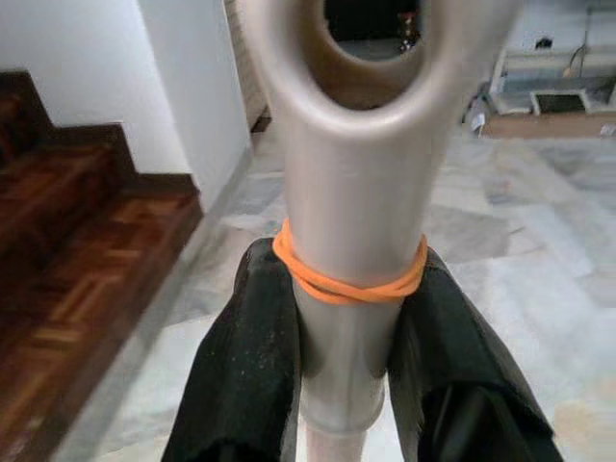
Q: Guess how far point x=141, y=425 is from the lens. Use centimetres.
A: approx. 85.8 centimetres
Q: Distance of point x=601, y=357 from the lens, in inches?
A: approx. 34.9 inches
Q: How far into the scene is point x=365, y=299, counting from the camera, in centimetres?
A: approx. 6.2 centimetres
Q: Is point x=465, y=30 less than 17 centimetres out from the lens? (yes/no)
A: yes
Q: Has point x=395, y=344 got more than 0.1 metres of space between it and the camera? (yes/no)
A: no
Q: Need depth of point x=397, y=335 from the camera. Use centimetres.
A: approx. 7.8 centimetres
